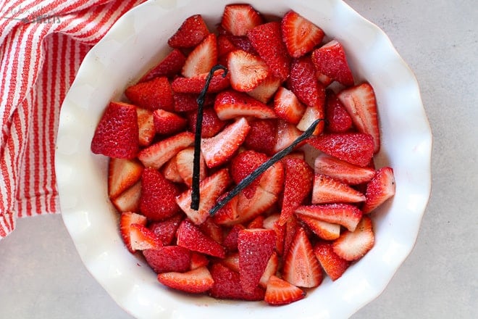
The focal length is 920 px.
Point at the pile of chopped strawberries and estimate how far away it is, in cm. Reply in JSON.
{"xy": [235, 146], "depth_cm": 63.3}
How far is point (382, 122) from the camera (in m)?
0.634
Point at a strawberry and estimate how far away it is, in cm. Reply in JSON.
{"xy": [363, 110], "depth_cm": 62.9}
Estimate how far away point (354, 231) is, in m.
0.636
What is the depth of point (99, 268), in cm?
62.5
